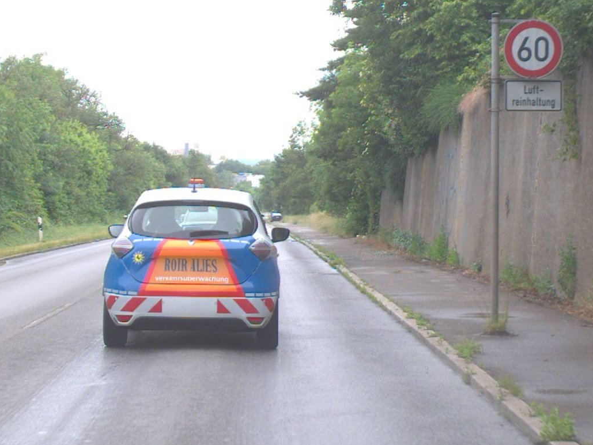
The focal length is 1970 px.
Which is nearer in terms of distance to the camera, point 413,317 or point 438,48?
point 413,317

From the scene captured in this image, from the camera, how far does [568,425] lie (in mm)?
11817

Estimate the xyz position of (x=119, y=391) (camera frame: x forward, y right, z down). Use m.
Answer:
(14.88, -1.34, 1.26)

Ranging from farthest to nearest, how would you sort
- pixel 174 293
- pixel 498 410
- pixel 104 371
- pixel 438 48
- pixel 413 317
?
pixel 438 48
pixel 413 317
pixel 174 293
pixel 104 371
pixel 498 410

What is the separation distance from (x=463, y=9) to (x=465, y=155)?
320 centimetres

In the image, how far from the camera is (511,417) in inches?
529

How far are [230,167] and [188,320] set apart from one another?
4.70ft

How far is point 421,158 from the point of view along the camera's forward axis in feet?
178

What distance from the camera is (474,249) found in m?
38.0

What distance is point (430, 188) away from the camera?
50969 mm

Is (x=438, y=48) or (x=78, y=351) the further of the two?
(x=438, y=48)

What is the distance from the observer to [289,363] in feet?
57.7

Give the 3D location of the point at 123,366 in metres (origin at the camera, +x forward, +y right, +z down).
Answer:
(17.87, -1.57, 1.29)

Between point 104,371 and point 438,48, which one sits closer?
point 104,371

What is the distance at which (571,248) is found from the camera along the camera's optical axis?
26322 mm

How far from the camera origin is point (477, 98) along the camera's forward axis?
131ft

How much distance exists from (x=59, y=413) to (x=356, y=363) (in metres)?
4.62

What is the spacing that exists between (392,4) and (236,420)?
34.2 metres

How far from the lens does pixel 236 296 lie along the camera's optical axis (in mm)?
17944

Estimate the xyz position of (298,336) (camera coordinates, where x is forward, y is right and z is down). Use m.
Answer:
(20.62, 0.03, 1.18)

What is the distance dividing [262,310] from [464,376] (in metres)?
2.21

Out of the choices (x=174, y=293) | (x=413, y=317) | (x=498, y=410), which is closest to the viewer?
(x=498, y=410)

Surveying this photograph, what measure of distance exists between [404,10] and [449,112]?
468 centimetres
